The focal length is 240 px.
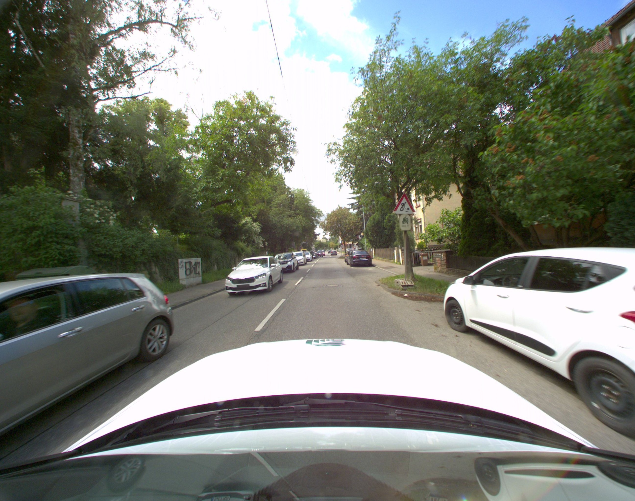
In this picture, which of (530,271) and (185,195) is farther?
(185,195)

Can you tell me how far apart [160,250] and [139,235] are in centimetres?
145

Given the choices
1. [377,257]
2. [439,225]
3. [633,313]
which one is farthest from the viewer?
[377,257]

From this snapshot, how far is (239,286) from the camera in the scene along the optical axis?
8998mm

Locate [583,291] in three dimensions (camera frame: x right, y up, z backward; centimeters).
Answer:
(252, -41, -230)

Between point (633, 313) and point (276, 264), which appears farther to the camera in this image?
point (276, 264)

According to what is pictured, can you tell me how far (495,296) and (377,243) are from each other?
2592 cm

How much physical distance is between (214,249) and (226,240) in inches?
244

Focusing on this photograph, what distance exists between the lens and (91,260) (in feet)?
29.2

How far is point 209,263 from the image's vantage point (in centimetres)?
1831

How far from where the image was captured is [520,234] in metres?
8.28

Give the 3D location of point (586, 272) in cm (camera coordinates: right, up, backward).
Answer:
(255, -23, -228)

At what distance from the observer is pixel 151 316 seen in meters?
3.65

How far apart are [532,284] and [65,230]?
1182cm

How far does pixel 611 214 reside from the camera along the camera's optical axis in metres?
4.54

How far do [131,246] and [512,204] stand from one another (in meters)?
12.8

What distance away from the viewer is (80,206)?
9.02 meters

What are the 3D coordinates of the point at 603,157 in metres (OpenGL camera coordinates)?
(5.40, 1.74, -4.56)

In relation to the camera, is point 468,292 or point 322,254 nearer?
point 468,292

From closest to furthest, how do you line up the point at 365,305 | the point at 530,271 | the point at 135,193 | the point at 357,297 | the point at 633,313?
the point at 633,313 < the point at 530,271 < the point at 365,305 < the point at 357,297 < the point at 135,193

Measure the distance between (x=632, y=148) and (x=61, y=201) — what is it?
14437 mm

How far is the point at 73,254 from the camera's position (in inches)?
309

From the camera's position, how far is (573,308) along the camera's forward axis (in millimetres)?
2318
